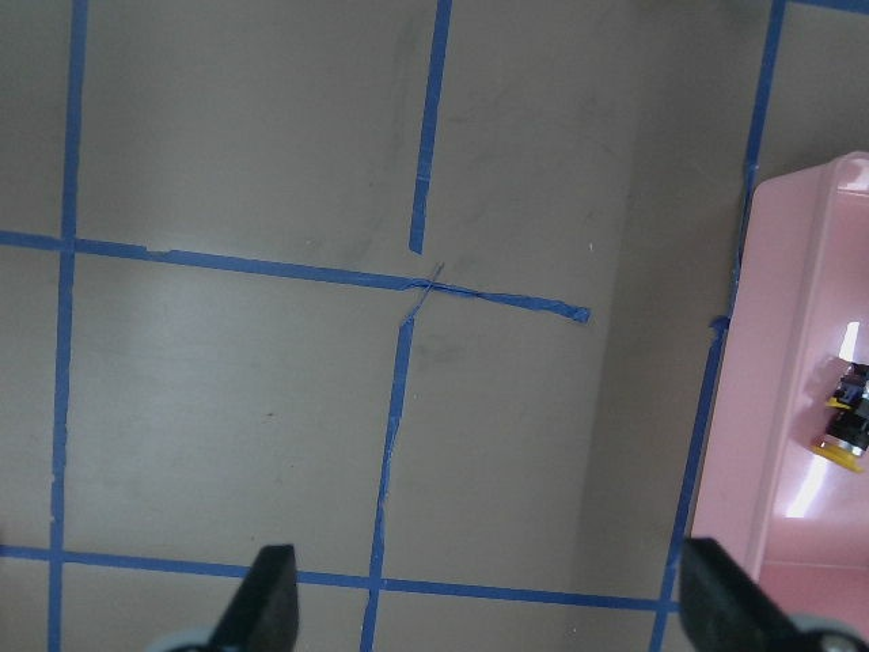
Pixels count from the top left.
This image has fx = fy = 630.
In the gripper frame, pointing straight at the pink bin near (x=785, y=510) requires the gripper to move down.
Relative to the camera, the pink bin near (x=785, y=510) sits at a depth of 51 cm.
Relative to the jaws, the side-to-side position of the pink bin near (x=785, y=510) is 27 cm to the right.
